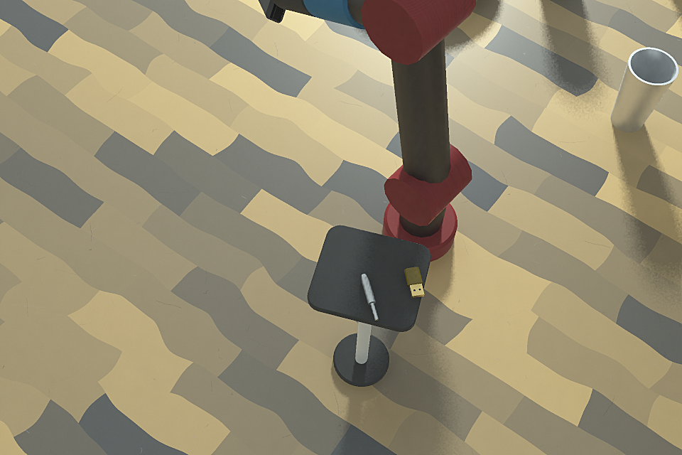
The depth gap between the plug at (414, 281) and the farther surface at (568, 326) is 0.230 m.
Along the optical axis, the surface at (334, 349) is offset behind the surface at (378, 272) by 0.195 m.
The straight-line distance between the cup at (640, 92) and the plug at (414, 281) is 0.502 m.
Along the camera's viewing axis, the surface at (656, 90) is 1.118 m out.
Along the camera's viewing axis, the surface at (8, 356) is 1.019 m out.
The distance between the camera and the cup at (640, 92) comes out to 1.128 m.
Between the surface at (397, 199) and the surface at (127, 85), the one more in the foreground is the surface at (397, 199).
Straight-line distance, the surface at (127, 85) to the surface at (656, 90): 0.732 m.
